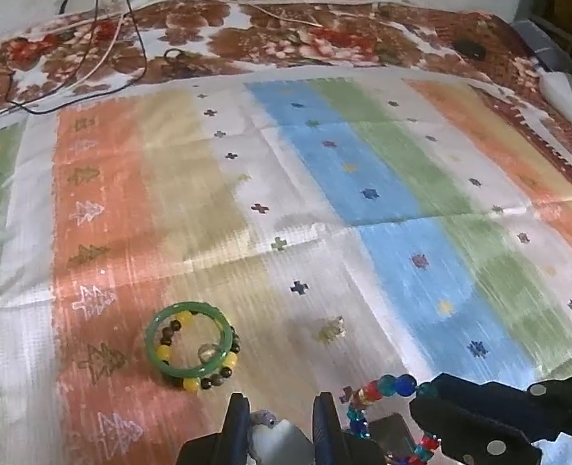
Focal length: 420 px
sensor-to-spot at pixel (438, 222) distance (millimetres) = 484
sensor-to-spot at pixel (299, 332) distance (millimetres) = 356
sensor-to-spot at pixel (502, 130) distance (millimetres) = 736
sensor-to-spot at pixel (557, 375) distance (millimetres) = 344
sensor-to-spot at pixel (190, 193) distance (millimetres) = 472
